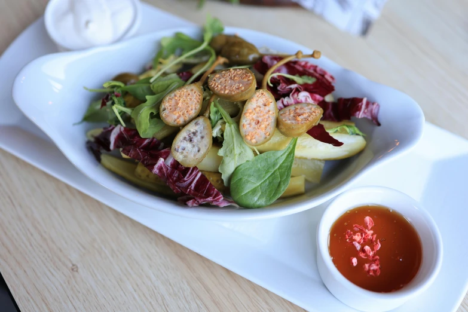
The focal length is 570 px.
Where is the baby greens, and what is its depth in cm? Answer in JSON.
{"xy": [232, 147], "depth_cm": 30.7}
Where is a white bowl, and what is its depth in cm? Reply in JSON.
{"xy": [99, 66], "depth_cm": 36.0}
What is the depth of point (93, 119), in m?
0.352
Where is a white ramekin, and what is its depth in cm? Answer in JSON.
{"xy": [412, 216], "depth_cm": 31.0}
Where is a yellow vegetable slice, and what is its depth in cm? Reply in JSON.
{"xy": [317, 146], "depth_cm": 32.2}
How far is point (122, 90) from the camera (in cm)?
34.7
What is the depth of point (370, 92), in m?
0.342
